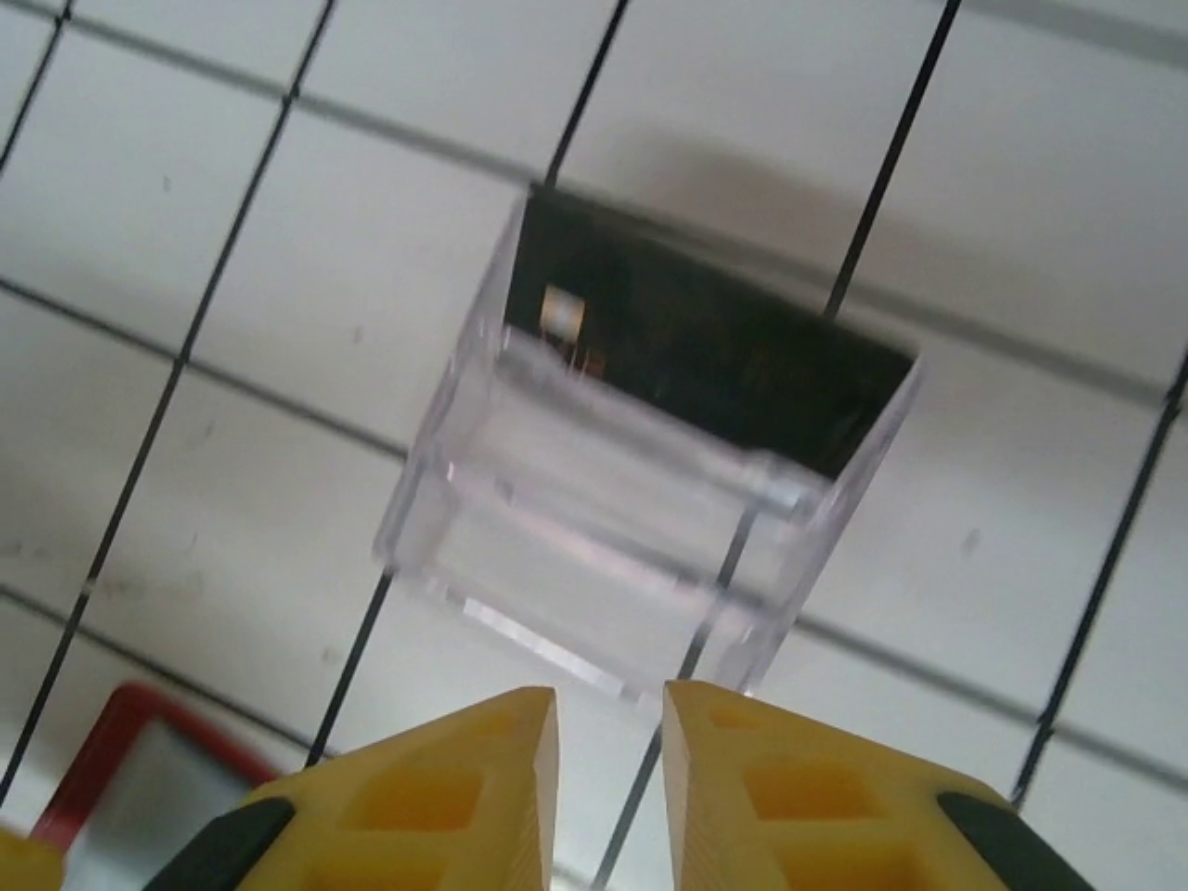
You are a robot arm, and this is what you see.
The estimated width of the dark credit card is 3.6 cm.
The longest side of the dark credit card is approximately 9.3 cm.
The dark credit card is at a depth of 17.2 cm.
